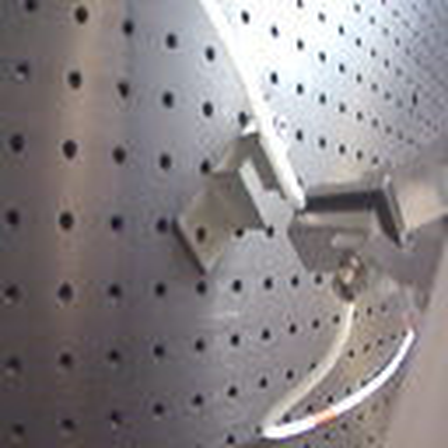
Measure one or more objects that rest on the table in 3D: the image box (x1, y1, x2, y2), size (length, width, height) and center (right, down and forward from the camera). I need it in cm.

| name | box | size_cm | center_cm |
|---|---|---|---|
| gray metal bracket | [175, 130, 276, 270] | [5.8, 3.8, 2.9] | [0.8, -0.6, 19.5] |

